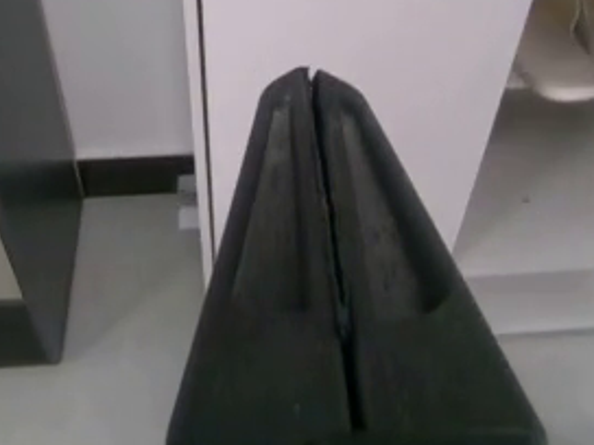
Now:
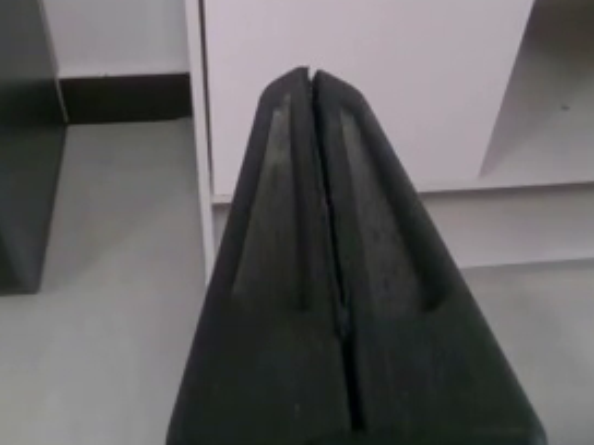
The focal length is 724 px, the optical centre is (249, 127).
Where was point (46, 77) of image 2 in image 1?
[66, 158]
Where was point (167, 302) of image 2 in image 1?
[174, 370]
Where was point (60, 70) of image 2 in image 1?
[77, 152]
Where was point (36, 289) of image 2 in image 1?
[58, 359]
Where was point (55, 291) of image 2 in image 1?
[75, 360]
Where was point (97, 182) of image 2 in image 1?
[111, 254]
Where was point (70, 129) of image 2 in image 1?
[86, 202]
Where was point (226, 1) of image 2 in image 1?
[228, 148]
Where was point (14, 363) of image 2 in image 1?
[41, 427]
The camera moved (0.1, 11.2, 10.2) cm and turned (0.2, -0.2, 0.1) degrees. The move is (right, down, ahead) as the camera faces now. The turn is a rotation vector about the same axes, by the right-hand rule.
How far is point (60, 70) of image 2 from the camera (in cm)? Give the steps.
In image 1: (77, 152)
Lens distortion: small
Without the rotation = (77, 152) rotated by (-0.2, 0.2, -0.1) degrees = (80, 155)
Disparity in y = 155 - 70 = 85 px
Pixels from centre = 155 - 127 = 28 px
Depth = (focal length * move down - pixels from centre * move ahead) / disparity = (724 * 11.2 - 28 * 10.2) / 85 = (8108.8 - 285.6) / 85 = 7823.2 / 85 = 92.0 cm
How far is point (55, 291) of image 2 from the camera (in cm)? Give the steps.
In image 1: (75, 360)
Lens distortion: small
Without the rotation = (75, 360) rotated by (-0.2, 0.2, -0.1) degrees = (78, 363)
Disparity in y = 363 - 291 = 72 px
Pixels from centre = 363 - 127 = 236 px
Depth = (focal length * move down - pixels from centre * move ahead) / disparity = (724 * 11.2 - 236 * 10.2) / 72 = (8108.8 - 2407.2) / 72 = 5701.6 / 72 = 79.2 cm
